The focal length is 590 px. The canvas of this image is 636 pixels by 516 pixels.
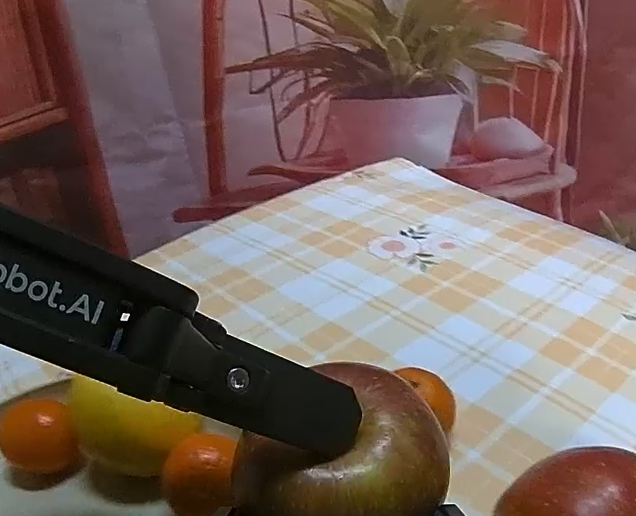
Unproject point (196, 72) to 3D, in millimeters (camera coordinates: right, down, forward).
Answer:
(-124, -195, 578)

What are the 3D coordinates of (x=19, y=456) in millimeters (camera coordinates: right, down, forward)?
(-139, 85, 233)

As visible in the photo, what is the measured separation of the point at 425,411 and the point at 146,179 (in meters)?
0.54

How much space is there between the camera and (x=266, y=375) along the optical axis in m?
0.12

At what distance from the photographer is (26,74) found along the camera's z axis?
546 mm

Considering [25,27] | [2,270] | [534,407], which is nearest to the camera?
[2,270]

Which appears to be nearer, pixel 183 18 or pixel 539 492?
pixel 539 492

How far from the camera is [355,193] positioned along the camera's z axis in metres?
0.52

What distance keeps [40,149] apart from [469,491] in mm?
560

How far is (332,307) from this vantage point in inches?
13.91

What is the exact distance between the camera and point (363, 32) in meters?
0.57

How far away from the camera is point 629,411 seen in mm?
245

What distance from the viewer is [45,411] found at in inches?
9.56

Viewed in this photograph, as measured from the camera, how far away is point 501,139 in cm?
63.2

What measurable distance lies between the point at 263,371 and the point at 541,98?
59.5 cm

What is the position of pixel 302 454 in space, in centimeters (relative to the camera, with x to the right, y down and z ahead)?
(-0.4, 4.3, 12.5)

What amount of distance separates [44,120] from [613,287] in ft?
1.82

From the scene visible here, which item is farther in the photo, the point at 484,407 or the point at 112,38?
the point at 112,38

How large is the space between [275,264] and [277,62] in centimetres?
26.8

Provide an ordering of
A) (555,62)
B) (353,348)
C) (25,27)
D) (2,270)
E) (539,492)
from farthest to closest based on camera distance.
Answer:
1. (555,62)
2. (25,27)
3. (353,348)
4. (539,492)
5. (2,270)

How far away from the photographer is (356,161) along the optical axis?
634 millimetres

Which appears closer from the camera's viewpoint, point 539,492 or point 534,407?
point 539,492
